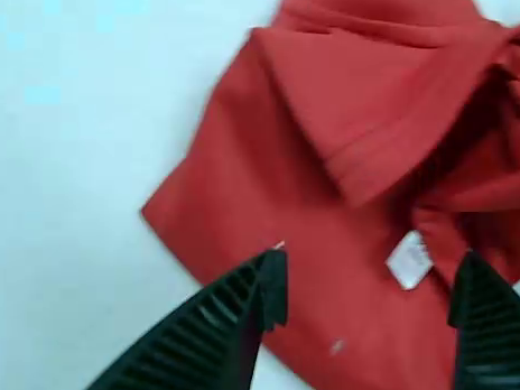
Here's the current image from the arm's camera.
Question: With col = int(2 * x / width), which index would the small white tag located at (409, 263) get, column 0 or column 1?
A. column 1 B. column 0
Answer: A

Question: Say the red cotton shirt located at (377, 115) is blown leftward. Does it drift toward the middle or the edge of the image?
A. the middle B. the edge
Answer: A

